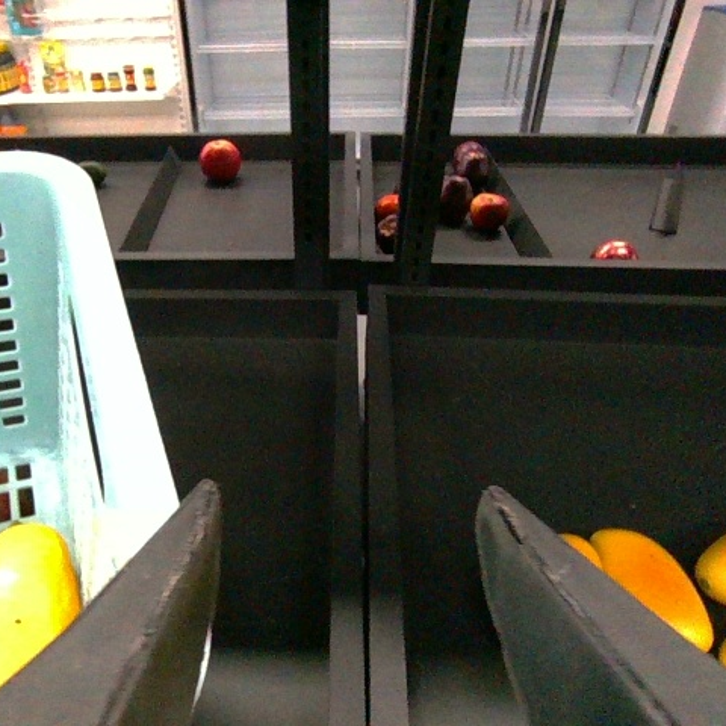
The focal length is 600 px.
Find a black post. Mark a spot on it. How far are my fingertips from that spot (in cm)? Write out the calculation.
Where the fingertips would meet: pixel (345, 505), depth ≈ 10.0 cm
Black post: pixel (437, 29), depth ≈ 68.4 cm
Forward = object depth − fingertip depth = 68.4 − 10.0 = 58.4 cm
Right of the fingertips ≈ 15.2 cm
Down from the fingertips ≈ -41.3 cm
Straight-line distance = √(forward² + right² + down²) = √(58.4² + 15.2² + (-41.3)²) = 73.1 cm
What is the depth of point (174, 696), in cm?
7.6
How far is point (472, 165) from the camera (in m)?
1.26
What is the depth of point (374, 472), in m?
0.59
